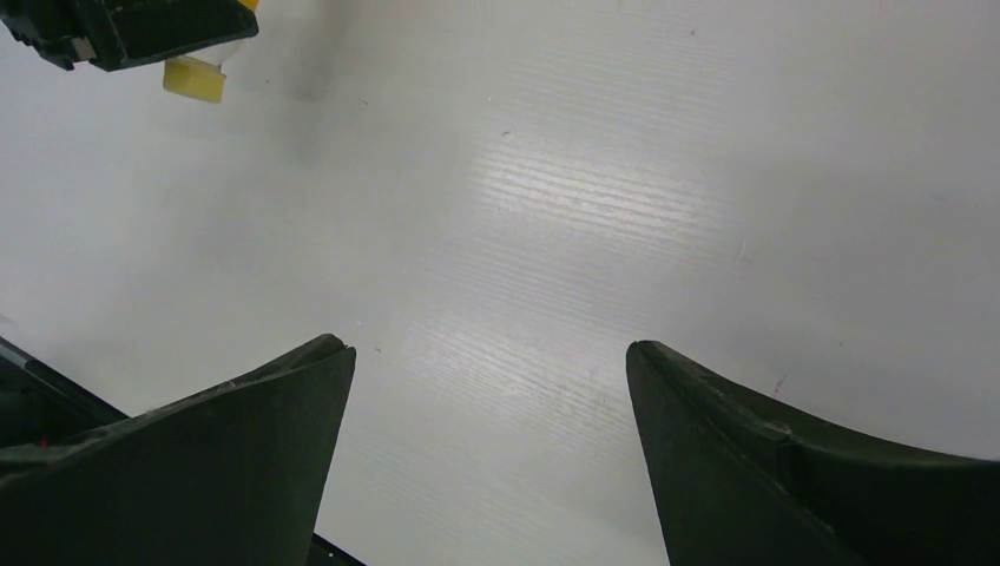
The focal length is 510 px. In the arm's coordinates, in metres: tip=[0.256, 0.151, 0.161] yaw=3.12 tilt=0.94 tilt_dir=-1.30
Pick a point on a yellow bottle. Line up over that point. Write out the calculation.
Yellow bottle: at (192, 71)
Where the gripper would land: (589, 316)
Error right in the picture ≈ -0.208 m
Error up in the picture ≈ 0.136 m
Picture right, in the arm's axes = (cos(yaw), sin(yaw)) = (cos(3.12), sin(3.12)) = (-1.000, 0.022)
Picture up, in the arm's axes = (-sin(yaw), cos(yaw)) = (-0.022, -1.000)
Move = error right × picture right + error up × picture up = -0.208 × (-1.000, 0.022) + 0.136 × (-0.022, -1.000) = (0.205, -0.141) m
New position = tip + move = (0.256, 0.151) + (0.205, -0.141) = (0.461, 0.010) m
Distance to move = √(0.205² + (-0.141)²) = 0.249 m
Already lined up (within 0.02 m)? 0.249 ≥ 0.02, so no
